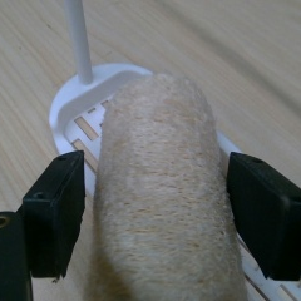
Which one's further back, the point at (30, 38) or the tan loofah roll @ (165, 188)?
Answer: point at (30, 38)
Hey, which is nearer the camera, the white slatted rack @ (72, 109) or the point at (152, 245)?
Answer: point at (152, 245)
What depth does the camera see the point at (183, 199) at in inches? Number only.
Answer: 2.9
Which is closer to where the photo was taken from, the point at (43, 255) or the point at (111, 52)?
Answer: point at (43, 255)
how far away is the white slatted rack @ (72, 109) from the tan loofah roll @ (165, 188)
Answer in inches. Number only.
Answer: 3.4
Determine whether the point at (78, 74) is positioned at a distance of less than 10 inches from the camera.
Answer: Yes
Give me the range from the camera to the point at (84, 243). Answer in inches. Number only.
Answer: 4.0
